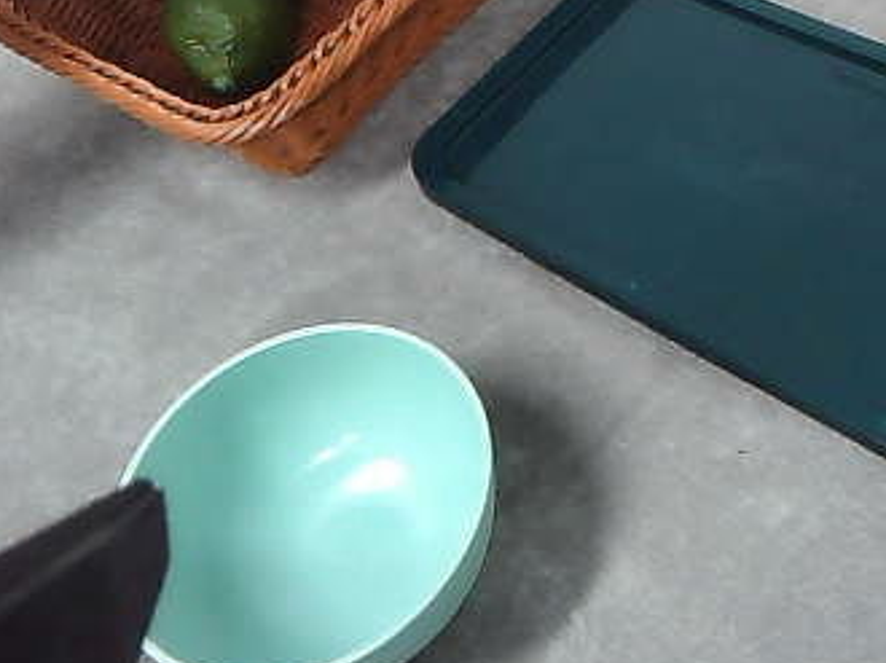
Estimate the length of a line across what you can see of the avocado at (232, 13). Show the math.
True size ≈ 5.4 cm
Edges: (166, 6), (296, 21)
Apparent size = √((296 - 166)² + (21 - 6)²) = 131 px
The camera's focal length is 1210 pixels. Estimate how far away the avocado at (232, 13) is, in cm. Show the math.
Depth = focal length · true size / apparent size = 1210 · 5.4 / 131 = 49.9 cm
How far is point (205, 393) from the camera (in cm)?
39.9
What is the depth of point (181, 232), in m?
0.519
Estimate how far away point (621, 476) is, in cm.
41.3
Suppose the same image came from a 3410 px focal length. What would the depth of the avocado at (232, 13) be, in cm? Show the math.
Depth = focal length · true size / apparent size = 3410 · 5.4 / 131 = 140.6 cm
